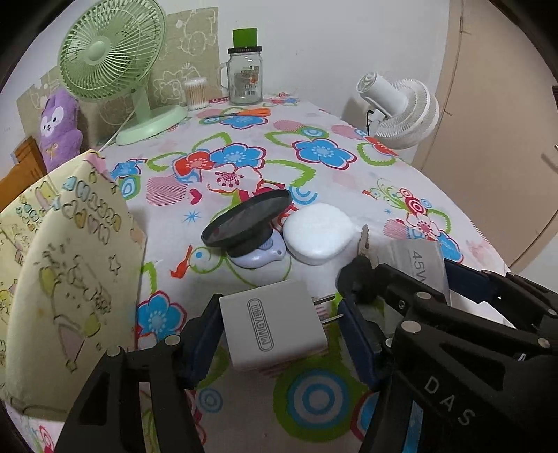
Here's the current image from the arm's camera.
**Question:** Determine the distance from the lilac gadget at (259, 252) to the small white plug adapter at (270, 324).
**Answer:** From the lilac gadget at (259, 252) to the small white plug adapter at (270, 324) it is 6.4 centimetres.

**Question:** depth from camera for the black disc at (246, 217)
**Answer:** The black disc at (246, 217) has a depth from the camera of 15.1 centimetres.

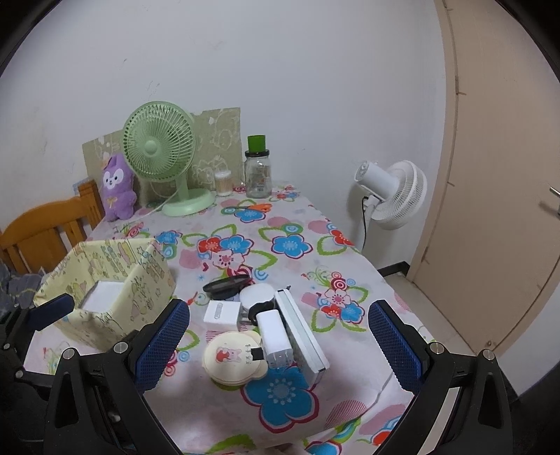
**Question:** Determine the distance from point (363, 98) to the white floor fan at (396, 194).
**Answer:** From point (363, 98) to the white floor fan at (396, 194) it is 40.6 centimetres.

**Question:** depth from camera for the black round lid at (226, 285)
**Answer:** The black round lid at (226, 285) has a depth from the camera of 28.8 centimetres.

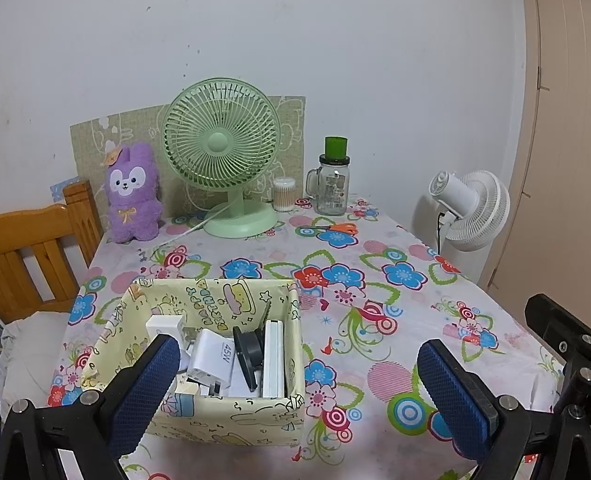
**Question:** Determine the distance from the white floor fan at (473, 208) to point (361, 34).
**Answer:** From the white floor fan at (473, 208) to point (361, 34) it is 62.0 centimetres.

**Question:** depth from camera for point (512, 364)
**Answer:** Point (512, 364) has a depth from the camera of 28.8 centimetres.

